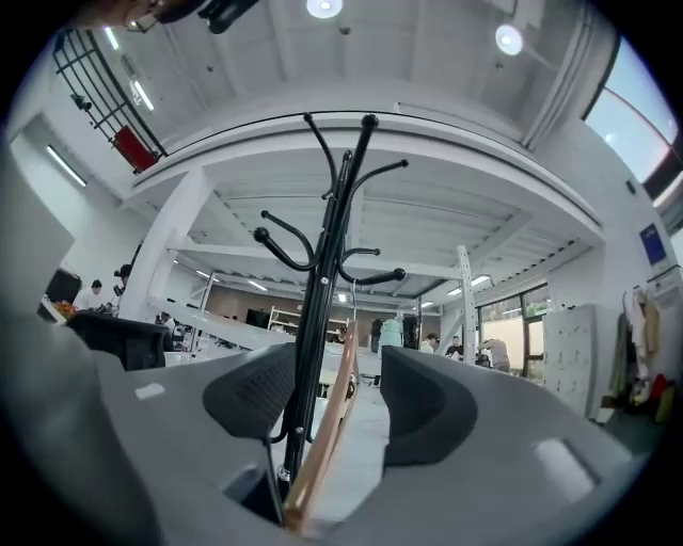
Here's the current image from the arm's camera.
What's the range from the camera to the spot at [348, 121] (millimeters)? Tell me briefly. The spot at [348, 121] appears at a camera distance of 955 millimeters.
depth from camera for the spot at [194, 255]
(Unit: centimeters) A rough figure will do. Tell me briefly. The spot at [194, 255] appears at a camera distance of 93 centimeters.
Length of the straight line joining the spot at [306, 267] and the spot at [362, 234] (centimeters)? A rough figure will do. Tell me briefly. Measured point to point, the spot at [306, 267] and the spot at [362, 234] are 212 centimeters apart.
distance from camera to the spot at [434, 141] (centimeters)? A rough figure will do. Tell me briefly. The spot at [434, 141] sits 95 centimeters from the camera.
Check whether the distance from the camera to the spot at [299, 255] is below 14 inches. Nope
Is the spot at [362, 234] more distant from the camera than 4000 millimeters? Nope
